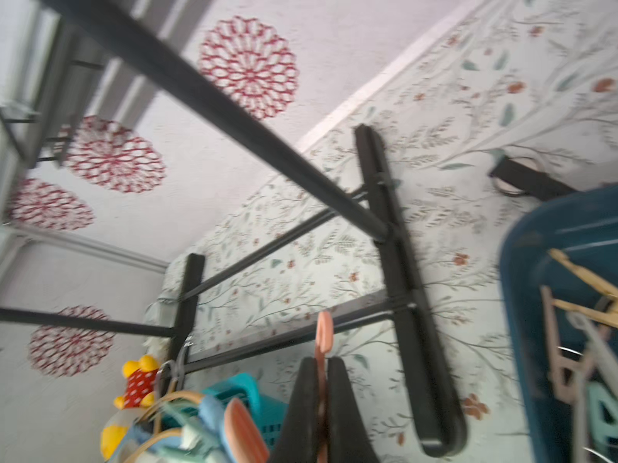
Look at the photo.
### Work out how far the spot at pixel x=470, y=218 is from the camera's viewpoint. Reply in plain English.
The distance between the lens and the spot at pixel x=470, y=218 is 0.277 metres.

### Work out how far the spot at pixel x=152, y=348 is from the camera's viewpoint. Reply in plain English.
The distance between the lens and the spot at pixel x=152, y=348 is 0.684 metres.

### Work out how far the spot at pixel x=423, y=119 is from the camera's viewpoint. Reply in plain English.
The distance between the lens and the spot at pixel x=423, y=119 is 0.368 metres.

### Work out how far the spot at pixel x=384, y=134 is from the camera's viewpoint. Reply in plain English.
The distance between the lens and the spot at pixel x=384, y=134 is 0.413 metres.

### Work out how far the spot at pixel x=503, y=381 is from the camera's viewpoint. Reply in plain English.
The distance between the lens and the spot at pixel x=503, y=381 is 0.217 metres.

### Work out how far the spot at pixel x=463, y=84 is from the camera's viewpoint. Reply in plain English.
The distance between the lens and the spot at pixel x=463, y=84 is 0.339 metres.

